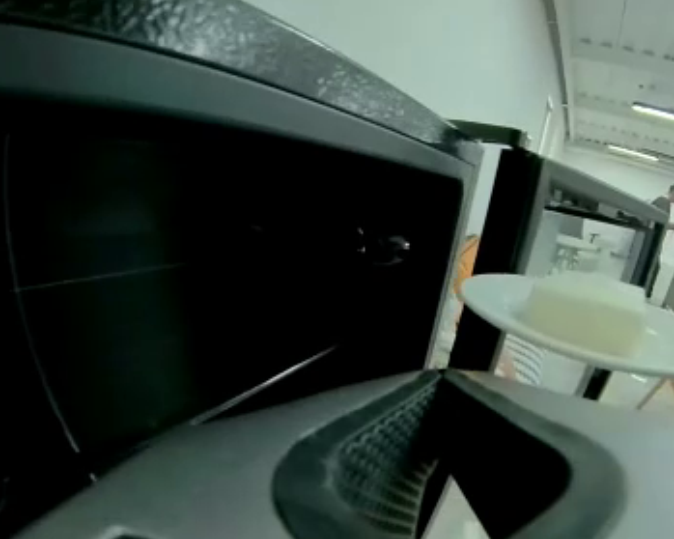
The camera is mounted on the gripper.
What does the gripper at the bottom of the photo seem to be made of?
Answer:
It seems to be made of dark plastic or rubber, with a ridged inner surface on one finger.
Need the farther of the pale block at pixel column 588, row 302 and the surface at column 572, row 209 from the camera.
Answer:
The surface at column 572, row 209.
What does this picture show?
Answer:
It shows a close-up view past a gripper of a dark, framed opening, with a white plate holding a pale block to the right and a bright room behind.
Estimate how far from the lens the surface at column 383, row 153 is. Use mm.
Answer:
125 mm.
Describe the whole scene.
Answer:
A gripper with dark fingers is at the bottom of the view, in front of a dark, box-like opening with a grey frame. To the right, a pale block sits on a white plate. Behind it is a bright room with white walls, furniture and strip lights on the ceiling.
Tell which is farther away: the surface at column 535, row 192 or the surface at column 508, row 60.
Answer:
The surface at column 508, row 60.
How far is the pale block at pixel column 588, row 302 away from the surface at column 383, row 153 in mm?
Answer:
113 mm.
